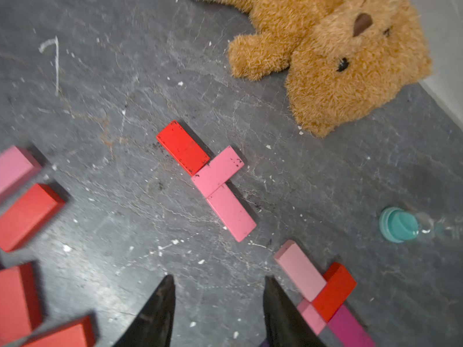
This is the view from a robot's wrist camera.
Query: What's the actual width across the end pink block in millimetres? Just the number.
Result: 29
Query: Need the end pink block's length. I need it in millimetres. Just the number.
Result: 60
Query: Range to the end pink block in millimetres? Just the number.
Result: 226
